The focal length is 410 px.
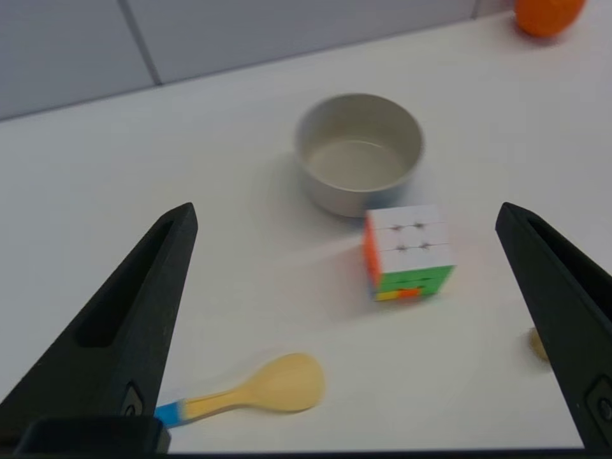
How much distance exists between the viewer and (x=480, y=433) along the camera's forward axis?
11.42 inches

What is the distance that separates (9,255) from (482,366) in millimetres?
437

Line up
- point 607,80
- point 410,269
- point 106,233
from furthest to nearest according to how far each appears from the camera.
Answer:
point 607,80
point 106,233
point 410,269

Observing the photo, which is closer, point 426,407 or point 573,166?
point 426,407

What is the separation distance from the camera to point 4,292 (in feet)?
1.241

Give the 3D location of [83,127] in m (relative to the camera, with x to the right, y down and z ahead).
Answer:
(-0.259, -0.119, 0.487)

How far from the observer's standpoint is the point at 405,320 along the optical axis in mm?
339

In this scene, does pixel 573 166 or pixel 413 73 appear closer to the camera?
pixel 573 166

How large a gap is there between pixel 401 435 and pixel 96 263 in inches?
11.99

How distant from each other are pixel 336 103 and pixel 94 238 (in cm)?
26.7

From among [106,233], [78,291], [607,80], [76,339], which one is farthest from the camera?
[607,80]

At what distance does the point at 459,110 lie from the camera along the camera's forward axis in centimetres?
46.4

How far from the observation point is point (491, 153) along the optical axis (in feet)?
1.402

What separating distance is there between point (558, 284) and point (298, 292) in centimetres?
28.1

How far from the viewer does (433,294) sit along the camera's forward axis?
349 millimetres

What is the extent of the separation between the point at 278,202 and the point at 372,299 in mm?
135

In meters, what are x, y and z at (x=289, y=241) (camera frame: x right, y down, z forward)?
(-0.015, 0.012, 0.387)

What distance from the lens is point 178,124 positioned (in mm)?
479

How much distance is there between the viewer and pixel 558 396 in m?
0.299

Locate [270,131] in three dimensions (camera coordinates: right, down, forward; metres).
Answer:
(-0.039, -0.109, 0.464)

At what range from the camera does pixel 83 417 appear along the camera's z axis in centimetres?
6.1

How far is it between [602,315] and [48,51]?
21.20 inches

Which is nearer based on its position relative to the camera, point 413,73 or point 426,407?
point 426,407
